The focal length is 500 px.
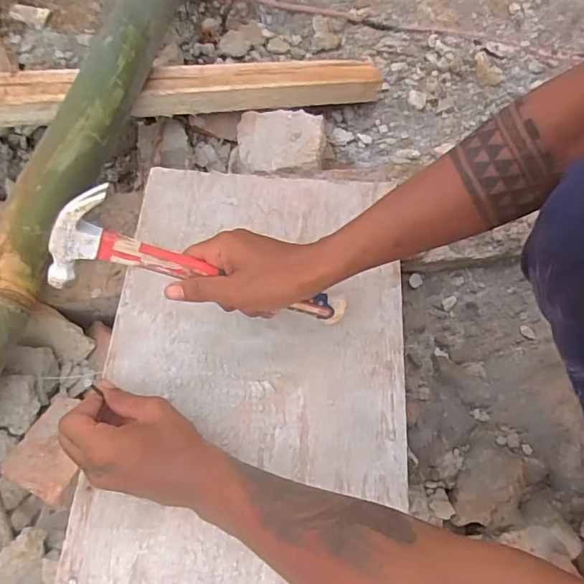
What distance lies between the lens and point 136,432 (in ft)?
1.29

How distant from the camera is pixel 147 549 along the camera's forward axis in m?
0.42

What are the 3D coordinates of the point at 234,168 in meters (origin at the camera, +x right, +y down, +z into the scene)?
(-0.088, -0.190, 0.761)

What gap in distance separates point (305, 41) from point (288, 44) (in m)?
0.03

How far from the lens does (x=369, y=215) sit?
1.314 feet

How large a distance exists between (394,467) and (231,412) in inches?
6.27

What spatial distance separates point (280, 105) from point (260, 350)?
411 mm

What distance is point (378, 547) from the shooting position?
0.27 meters

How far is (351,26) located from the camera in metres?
0.84

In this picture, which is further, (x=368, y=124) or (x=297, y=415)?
(x=368, y=124)

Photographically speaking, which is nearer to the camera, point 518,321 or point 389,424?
point 389,424

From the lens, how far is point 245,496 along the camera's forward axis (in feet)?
1.13

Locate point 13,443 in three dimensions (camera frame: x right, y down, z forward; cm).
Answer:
(-29.1, 15.9, 51.9)

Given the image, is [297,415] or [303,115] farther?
[303,115]

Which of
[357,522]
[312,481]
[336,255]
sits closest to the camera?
[357,522]

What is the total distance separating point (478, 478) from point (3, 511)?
49.9 centimetres

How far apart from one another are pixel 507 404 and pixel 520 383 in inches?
1.42

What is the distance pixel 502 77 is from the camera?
82.9 cm

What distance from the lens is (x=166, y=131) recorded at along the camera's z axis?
29.04 inches

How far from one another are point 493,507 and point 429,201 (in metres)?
0.38

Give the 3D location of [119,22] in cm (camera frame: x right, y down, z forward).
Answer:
(-21.5, -33.6, 61.8)

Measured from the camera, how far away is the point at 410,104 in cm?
78.1

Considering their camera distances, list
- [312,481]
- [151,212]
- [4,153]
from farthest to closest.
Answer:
1. [4,153]
2. [151,212]
3. [312,481]
